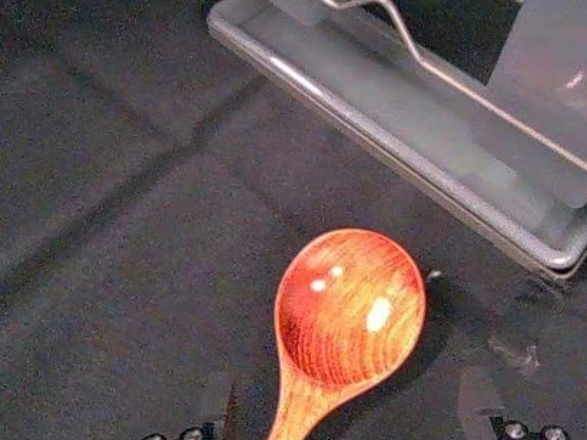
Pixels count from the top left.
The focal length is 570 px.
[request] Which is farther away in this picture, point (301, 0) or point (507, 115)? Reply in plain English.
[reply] Given point (301, 0) and point (507, 115), the farther one from the lens is point (301, 0).
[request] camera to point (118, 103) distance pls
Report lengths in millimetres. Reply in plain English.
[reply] Measured from the camera, point (118, 103) is 308mm away.
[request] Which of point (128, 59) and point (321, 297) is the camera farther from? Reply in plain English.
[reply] Of the pair point (128, 59) and point (321, 297), the one farther out is point (128, 59).
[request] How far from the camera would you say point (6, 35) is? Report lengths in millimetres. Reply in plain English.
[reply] From the look of it, point (6, 35) is 328mm from the camera.
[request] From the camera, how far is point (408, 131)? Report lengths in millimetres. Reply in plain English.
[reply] Point (408, 131) appears at a camera distance of 289mm.
